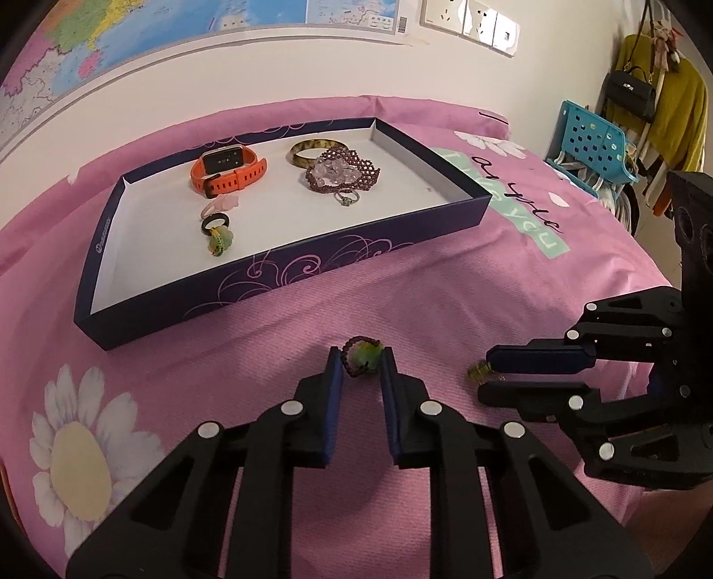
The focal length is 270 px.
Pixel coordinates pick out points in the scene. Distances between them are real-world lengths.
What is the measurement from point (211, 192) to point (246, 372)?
6.26 inches

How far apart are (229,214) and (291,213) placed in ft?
0.162

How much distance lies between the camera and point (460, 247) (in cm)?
19.2

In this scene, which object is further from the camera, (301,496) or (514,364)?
(514,364)

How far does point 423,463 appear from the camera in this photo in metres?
0.066

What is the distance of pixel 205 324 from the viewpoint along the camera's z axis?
0.131 m

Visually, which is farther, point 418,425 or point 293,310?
point 293,310

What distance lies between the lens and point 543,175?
1.064 ft

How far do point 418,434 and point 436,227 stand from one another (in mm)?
146

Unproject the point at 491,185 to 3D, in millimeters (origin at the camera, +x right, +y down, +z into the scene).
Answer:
(146, -112, 262)

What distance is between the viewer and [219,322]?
13.4 cm

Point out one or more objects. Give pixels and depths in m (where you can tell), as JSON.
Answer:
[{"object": "gold ring", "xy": [477, 372]}, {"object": "amber bangle", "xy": [310, 144]}, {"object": "dark blue tray", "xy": [285, 271], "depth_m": 0.144}, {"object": "blue basket", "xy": [592, 142]}, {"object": "orange watch", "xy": [227, 172]}, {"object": "pink cloth", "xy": [400, 302], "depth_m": 0.155}]

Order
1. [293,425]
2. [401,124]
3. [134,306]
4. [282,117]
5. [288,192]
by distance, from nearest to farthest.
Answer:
[293,425] → [134,306] → [288,192] → [282,117] → [401,124]

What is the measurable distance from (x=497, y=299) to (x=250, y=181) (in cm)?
21.6

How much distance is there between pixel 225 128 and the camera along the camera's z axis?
0.858 feet

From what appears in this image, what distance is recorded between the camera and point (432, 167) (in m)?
0.238

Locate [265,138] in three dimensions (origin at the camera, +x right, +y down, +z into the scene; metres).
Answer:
(-0.097, -0.154, 0.242)

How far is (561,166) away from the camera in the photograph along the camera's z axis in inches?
24.31
